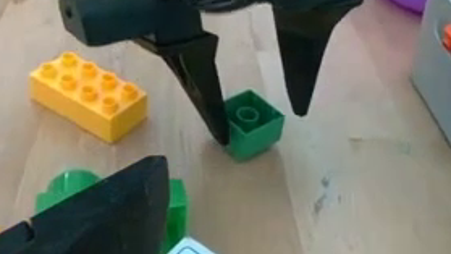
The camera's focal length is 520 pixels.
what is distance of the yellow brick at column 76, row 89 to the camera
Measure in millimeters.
302 mm.
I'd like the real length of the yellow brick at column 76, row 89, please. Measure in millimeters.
67 mm.
